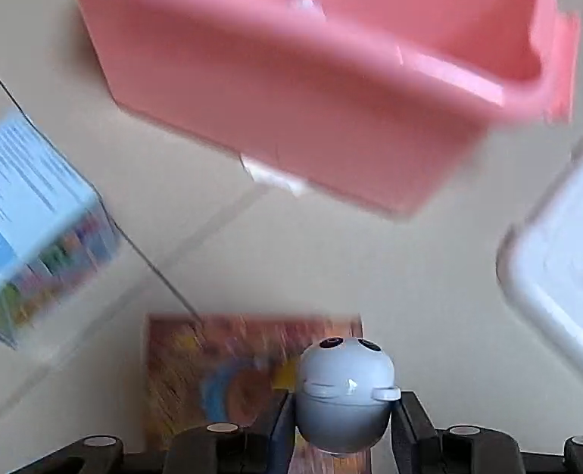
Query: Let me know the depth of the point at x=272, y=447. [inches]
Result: About 4 in.
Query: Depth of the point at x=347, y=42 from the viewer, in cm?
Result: About 25 cm.
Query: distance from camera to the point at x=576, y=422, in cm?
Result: About 32 cm.
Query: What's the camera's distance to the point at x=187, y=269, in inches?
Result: About 13 in.
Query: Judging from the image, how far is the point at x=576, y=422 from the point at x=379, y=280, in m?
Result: About 0.16 m.
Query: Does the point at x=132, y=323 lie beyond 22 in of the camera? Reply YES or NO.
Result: NO.
